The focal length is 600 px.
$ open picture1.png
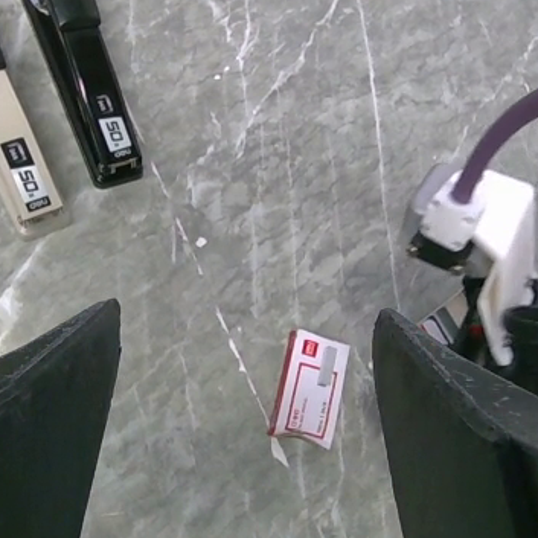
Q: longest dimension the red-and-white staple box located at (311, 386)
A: 6.5 cm
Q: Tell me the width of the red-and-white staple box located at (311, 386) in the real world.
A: 4.1 cm
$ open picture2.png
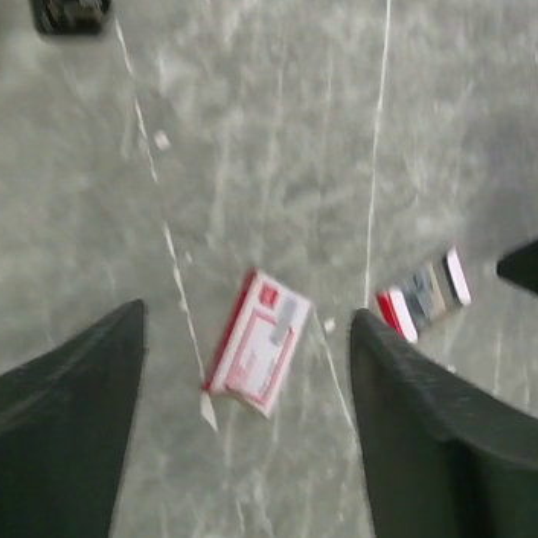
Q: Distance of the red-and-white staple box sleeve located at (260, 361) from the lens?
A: 31.2 cm
